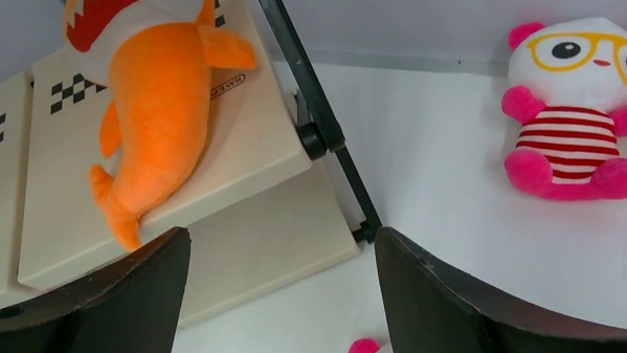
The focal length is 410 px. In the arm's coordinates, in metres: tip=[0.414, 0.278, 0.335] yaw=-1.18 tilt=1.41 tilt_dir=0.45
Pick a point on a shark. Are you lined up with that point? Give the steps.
Shark: pixel (151, 71)
Where the gripper would land if it went straight down: (387, 349)
Gap right in the image ≈ -0.092 m
Gap up in the image ≈ 0.126 m
Image right, in the arm's axes = (cos(yaw), sin(yaw)) = (cos(-1.18), sin(-1.18)) = (0.381, -0.925)
Image up, in the arm's axes = (-sin(yaw), cos(yaw)) = (0.925, 0.381)
Move = gap right * image right + gap up * image up = -0.092 * (0.381, -0.925) + 0.126 * (0.925, 0.381) = (0.081, 0.133) m
Goal = tip + move = (0.414, 0.278) + (0.081, 0.133) = (0.495, 0.411) m
Length of the move = sqrt(0.081^2 + 0.133^2) = 0.156 m
Lined up (within 0.02 m)? 0.156 >= 0.02, so no
